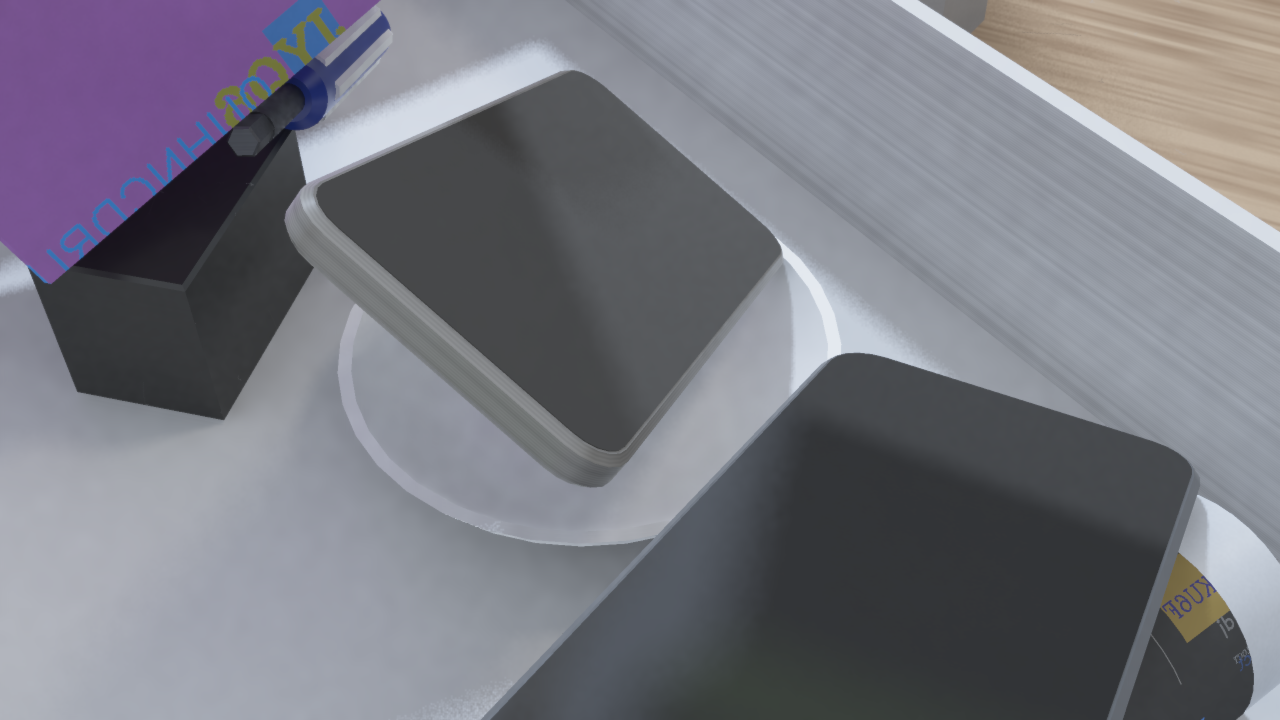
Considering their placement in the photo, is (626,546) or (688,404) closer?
(626,546)

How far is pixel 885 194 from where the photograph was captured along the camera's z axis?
0.40 m

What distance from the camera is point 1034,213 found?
352 mm

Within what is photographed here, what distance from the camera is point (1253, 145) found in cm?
44.1

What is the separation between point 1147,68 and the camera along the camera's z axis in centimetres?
46.8

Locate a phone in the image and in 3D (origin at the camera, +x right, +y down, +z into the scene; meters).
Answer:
(544, 265), at (-0.017, -0.017, 0.282)

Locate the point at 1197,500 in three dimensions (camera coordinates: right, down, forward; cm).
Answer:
(10.6, 2.7, 29.4)

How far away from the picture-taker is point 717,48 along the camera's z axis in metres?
0.43

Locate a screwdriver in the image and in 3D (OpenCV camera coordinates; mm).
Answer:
(316, 85), at (-76, -65, 366)

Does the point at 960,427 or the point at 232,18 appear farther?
the point at 232,18

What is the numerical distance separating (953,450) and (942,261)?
0.11 metres

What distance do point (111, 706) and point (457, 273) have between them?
12.7cm

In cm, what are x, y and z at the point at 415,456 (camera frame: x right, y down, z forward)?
(-5.0, 2.1, 34.2)

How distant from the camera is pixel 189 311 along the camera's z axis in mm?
341

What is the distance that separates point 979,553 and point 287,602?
0.503 ft

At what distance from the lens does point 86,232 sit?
12.85 inches

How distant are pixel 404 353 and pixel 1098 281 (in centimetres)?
15.9

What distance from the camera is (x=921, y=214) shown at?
0.39m

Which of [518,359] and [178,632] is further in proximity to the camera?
[178,632]
